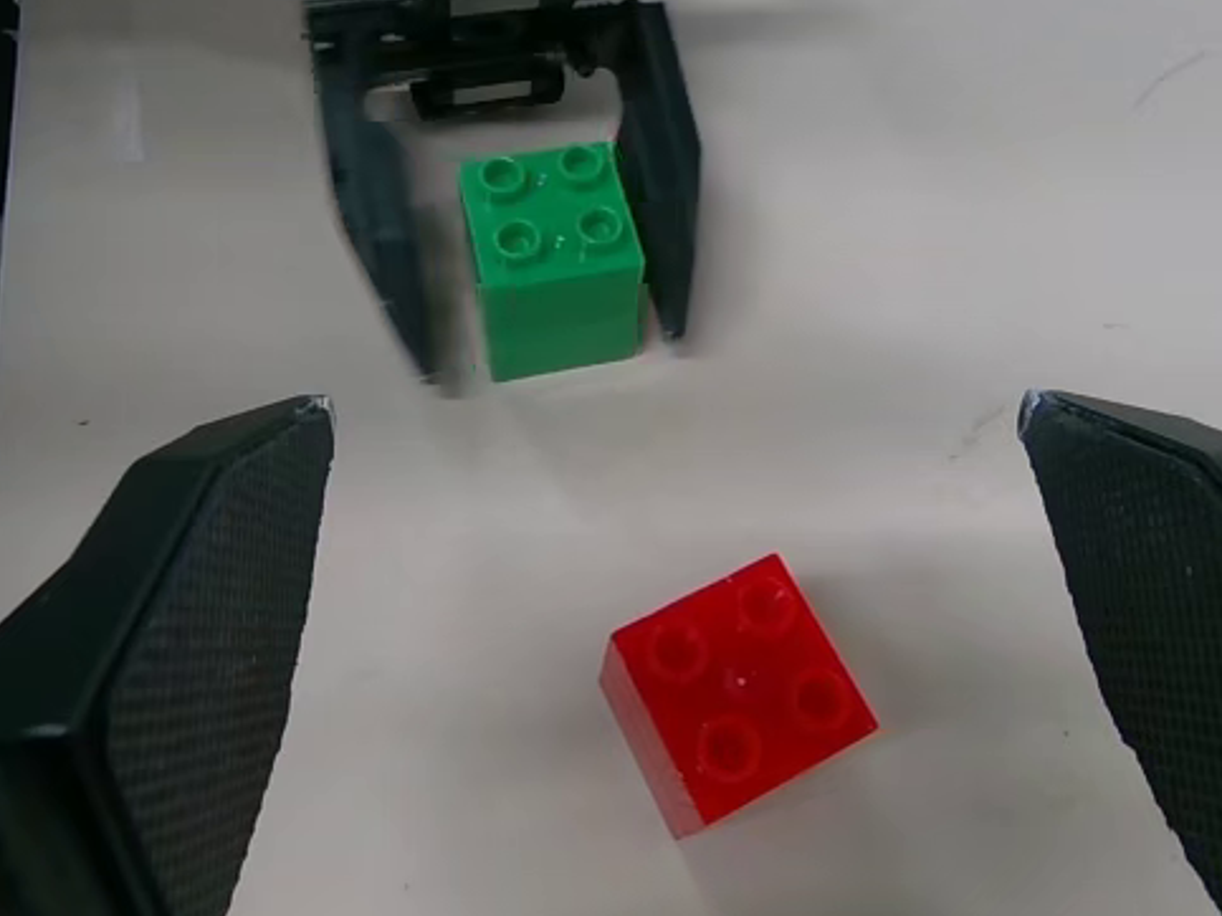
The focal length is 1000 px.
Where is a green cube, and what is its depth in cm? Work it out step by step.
Location: (555, 246)
Opposite edges: (540, 152), (575, 364)
Size in pixels = sqrt((575 - 540)^2 + (364 - 152)^2) = 215 px
Real size ≈ 4.4 cm
Depth = focal length * real size / size in pixels = 1000 * 4.4 / 215 = 20.5 cm
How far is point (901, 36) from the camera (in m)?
0.266
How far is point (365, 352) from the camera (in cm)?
21.2
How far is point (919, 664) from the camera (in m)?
0.179
